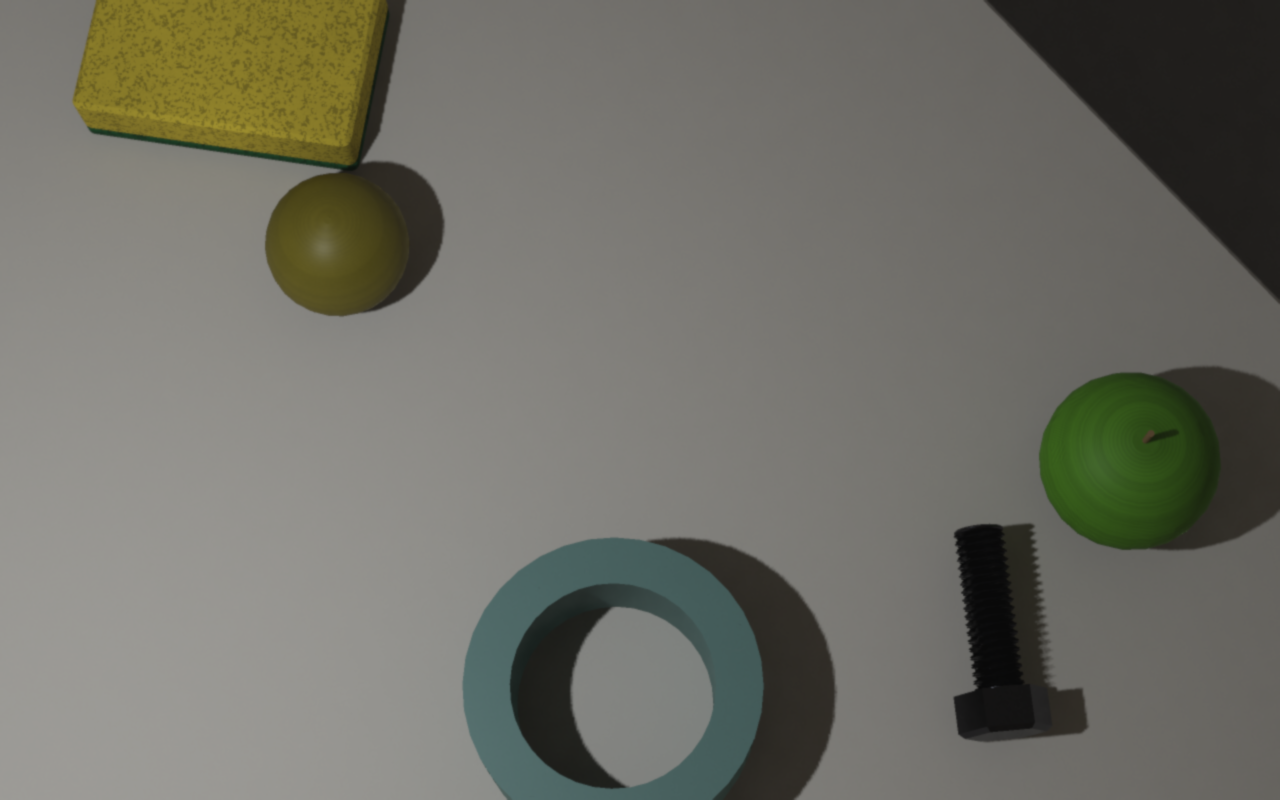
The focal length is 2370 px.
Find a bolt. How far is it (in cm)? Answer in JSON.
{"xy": [994, 646], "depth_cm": 90.0}
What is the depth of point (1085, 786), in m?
0.908
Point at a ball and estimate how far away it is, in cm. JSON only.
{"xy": [337, 244], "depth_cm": 91.1}
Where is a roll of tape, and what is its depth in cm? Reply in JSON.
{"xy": [607, 585], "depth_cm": 88.5}
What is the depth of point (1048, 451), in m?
0.901
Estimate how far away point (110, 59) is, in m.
0.959
